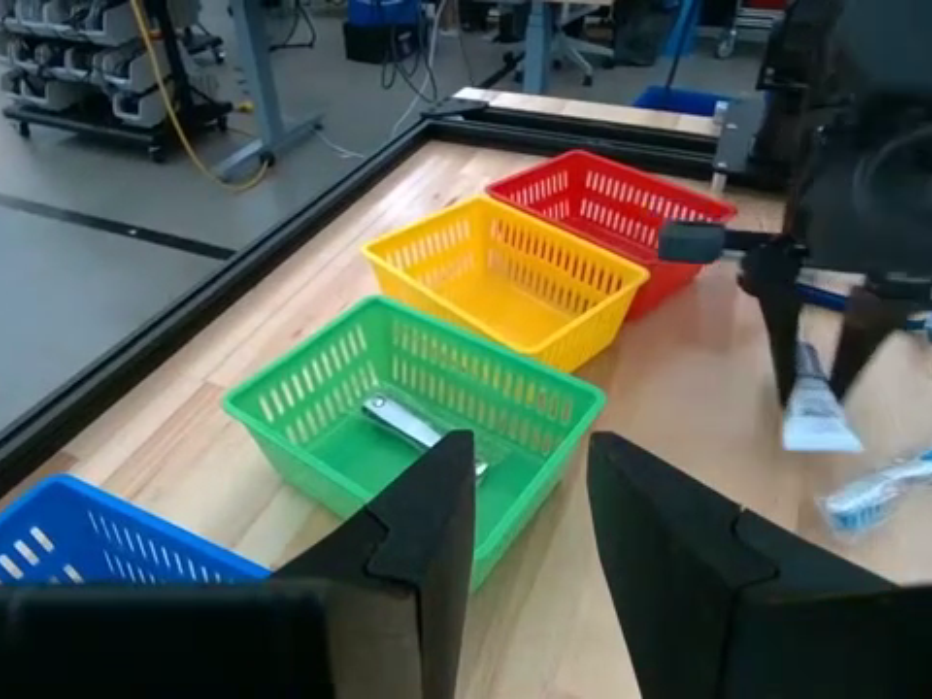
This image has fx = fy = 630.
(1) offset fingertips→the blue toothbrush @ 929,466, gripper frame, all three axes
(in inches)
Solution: 9.0in right, 4.4in down and 7.6in forward
